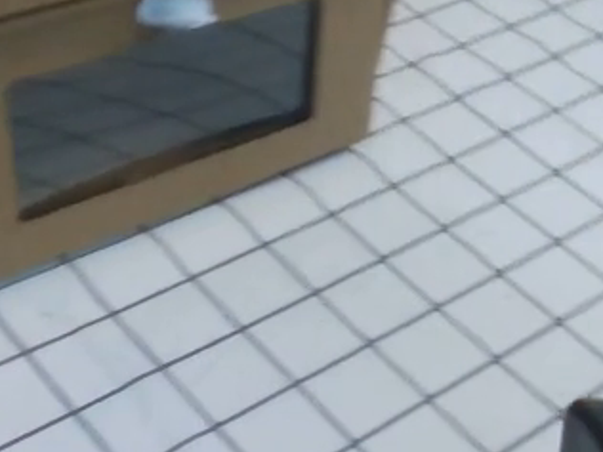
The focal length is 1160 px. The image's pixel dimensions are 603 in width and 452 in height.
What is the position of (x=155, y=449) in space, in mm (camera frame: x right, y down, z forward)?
(-62, 95, 487)

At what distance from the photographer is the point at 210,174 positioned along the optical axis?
1.927 ft

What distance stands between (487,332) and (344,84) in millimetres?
149

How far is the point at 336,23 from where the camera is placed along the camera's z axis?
577 millimetres

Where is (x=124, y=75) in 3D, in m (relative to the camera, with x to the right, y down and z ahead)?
(-0.078, -0.067, 0.509)

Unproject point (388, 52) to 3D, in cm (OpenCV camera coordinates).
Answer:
(5.4, -10.8, 72.7)

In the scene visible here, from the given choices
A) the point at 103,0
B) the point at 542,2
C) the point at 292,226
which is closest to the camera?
the point at 103,0

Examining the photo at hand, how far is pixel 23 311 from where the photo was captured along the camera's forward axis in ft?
1.740

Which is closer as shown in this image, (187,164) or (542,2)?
(187,164)

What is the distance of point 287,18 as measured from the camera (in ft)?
1.818

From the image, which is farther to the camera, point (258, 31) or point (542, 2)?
point (542, 2)

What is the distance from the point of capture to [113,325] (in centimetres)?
53.2

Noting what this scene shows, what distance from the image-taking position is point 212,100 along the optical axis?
0.557 metres

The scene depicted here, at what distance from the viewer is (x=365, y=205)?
621 mm

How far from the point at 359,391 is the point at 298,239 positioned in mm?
99

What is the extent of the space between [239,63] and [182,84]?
0.032 m

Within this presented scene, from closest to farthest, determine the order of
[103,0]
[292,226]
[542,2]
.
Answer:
[103,0]
[292,226]
[542,2]

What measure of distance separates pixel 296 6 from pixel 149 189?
0.371 feet

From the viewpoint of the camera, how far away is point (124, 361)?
1.701 ft

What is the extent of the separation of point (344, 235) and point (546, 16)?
27.2 centimetres

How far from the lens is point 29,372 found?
50.6 cm

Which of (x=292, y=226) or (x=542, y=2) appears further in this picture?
(x=542, y=2)

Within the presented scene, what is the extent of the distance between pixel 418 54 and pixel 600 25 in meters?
0.138
